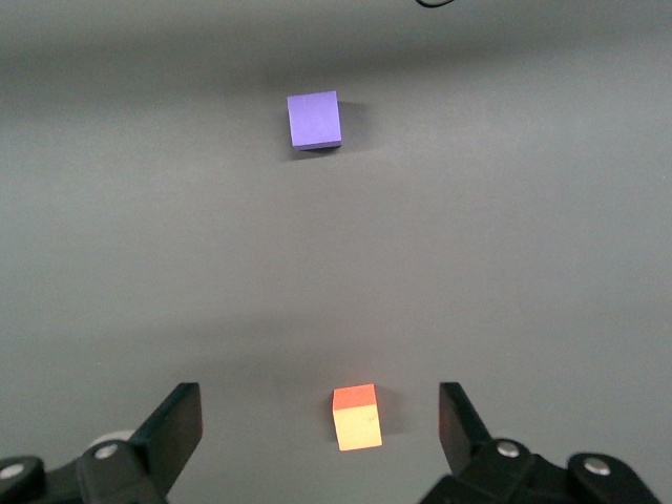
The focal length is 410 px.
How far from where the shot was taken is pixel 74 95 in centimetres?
55.6

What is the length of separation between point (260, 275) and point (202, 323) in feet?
0.383

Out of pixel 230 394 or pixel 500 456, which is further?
pixel 230 394

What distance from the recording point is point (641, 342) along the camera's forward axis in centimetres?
59.3

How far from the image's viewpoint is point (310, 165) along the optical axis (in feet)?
1.850

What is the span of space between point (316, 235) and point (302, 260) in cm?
4.2

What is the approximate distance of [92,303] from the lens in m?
0.602

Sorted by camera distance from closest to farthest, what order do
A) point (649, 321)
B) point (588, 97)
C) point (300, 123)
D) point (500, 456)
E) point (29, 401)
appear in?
point (500, 456), point (300, 123), point (588, 97), point (649, 321), point (29, 401)

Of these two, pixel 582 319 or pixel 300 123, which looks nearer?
pixel 300 123

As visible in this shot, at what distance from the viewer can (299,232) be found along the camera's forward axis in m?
0.579

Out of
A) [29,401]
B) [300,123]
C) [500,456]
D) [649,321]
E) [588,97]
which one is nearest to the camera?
[500,456]

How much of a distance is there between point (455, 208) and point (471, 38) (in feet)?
0.738

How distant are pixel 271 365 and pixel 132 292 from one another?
23.2 centimetres

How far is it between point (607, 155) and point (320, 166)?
0.394m

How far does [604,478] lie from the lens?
0.091 meters

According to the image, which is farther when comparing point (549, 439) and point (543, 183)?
point (549, 439)

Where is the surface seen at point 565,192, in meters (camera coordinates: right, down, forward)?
(0.316, -0.085, 0.562)

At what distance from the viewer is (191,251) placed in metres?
0.586

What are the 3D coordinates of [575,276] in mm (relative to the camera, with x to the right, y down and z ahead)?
(341, 33, 580)

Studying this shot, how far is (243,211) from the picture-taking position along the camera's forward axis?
57.6 centimetres

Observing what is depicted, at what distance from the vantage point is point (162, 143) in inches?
22.18

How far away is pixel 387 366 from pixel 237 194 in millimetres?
334

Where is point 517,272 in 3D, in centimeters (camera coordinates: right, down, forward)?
(25.6, 2.7, 58.1)
